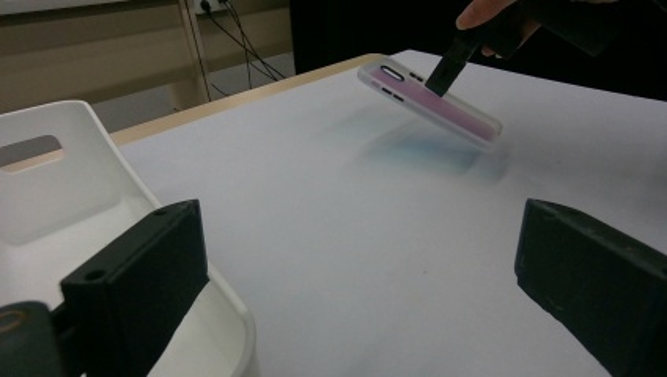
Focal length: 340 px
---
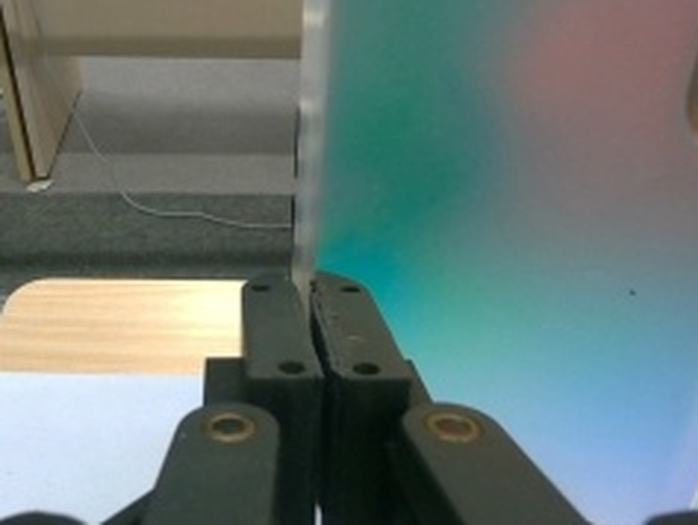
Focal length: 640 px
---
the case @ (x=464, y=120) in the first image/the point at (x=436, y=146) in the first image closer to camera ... The case @ (x=464, y=120) in the first image.
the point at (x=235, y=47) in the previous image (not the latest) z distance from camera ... 175cm.
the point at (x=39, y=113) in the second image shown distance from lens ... 148cm.
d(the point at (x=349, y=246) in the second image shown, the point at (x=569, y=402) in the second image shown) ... 8cm.
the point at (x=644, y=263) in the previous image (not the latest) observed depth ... 6cm.
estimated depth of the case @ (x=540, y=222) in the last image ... 14cm.
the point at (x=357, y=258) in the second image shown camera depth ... 14cm.
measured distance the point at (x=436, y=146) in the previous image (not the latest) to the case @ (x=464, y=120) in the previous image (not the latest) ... 6cm.
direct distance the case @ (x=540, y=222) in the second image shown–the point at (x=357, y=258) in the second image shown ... 4cm.
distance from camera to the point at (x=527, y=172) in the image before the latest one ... 34cm.
